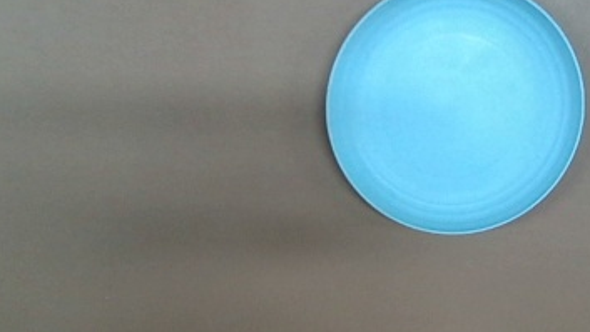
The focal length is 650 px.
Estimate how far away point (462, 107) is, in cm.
52.1
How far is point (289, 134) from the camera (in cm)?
53.1
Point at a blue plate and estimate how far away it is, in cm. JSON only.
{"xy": [455, 90], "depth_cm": 51.8}
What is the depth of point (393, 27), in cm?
50.4
